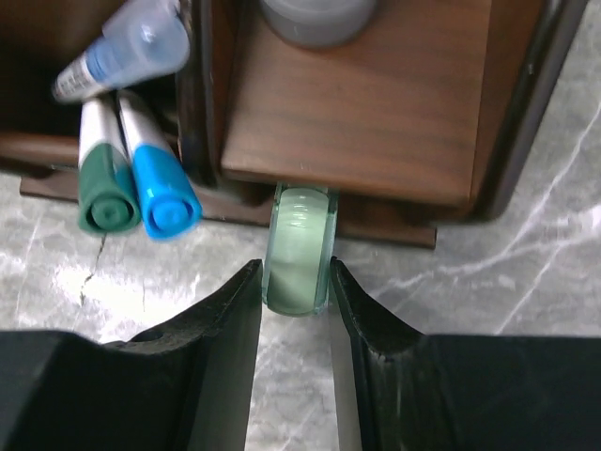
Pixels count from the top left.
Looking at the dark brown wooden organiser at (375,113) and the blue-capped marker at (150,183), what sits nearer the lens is the blue-capped marker.
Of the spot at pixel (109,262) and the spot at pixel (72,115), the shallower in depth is the spot at pixel (72,115).
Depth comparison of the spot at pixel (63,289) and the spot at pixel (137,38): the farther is the spot at pixel (63,289).
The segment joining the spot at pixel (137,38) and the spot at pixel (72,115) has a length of 11.2 cm.
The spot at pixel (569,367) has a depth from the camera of 3.2 cm.
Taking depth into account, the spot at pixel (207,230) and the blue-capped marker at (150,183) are 11.2 cm apart.
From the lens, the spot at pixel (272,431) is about 18.3 cm away.
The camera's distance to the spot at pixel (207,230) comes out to 18.7 cm.
